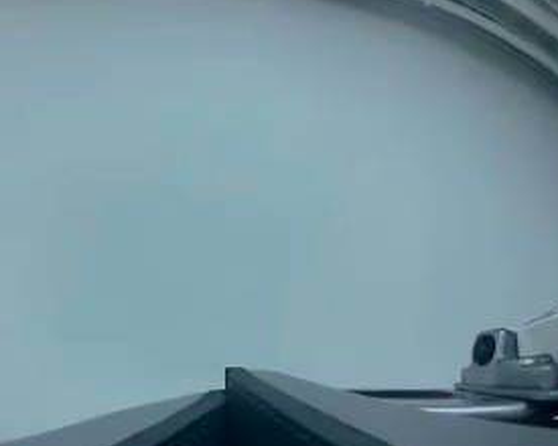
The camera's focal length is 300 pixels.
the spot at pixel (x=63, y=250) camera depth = 26 inches.
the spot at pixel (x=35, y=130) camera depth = 29 inches.
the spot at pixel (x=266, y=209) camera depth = 32 inches.
